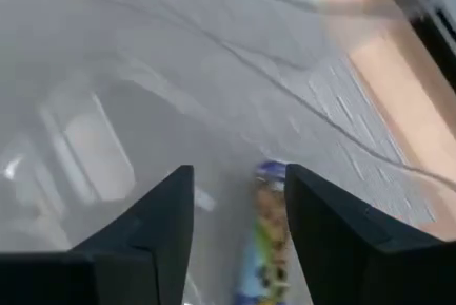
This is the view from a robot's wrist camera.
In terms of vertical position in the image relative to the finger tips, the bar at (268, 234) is further down.
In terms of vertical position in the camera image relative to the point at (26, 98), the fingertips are further down.
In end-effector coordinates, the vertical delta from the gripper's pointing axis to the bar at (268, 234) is 102 mm down.
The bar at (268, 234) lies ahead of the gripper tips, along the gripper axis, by 98 mm.
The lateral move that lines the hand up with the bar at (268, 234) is 31 mm to the right.
